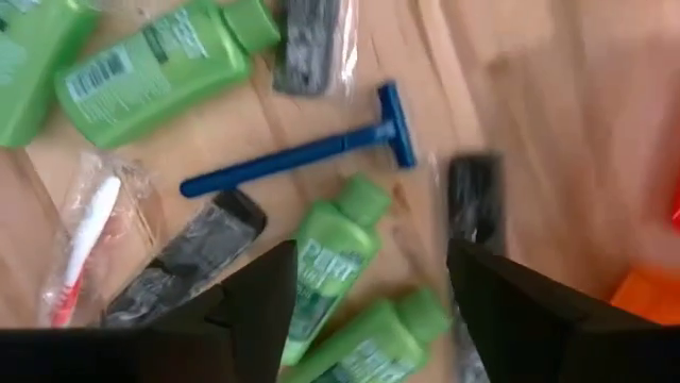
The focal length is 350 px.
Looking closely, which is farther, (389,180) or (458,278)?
(389,180)

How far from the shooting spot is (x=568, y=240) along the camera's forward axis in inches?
6.60

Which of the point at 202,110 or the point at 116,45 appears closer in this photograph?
the point at 116,45

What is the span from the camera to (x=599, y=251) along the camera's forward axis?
0.549ft

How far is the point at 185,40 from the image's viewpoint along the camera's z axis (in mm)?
139

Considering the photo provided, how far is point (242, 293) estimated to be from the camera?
0.068 meters

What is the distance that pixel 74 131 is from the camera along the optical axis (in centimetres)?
17.6

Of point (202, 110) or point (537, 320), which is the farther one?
point (202, 110)

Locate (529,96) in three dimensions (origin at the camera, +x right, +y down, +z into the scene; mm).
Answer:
(84, -44, 157)

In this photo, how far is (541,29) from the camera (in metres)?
0.152

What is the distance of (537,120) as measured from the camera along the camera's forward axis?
0.159 m

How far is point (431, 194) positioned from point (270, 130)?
85mm

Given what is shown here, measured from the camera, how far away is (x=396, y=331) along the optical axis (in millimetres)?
146

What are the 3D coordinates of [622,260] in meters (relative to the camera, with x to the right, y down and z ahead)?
(0.135, 0.033, 0.167)

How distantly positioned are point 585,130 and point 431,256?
93 millimetres

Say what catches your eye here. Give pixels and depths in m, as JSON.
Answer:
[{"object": "blue razor", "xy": [309, 154], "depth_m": 0.157}]

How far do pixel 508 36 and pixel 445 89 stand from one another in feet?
0.116

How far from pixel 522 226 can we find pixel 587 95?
6.6 centimetres
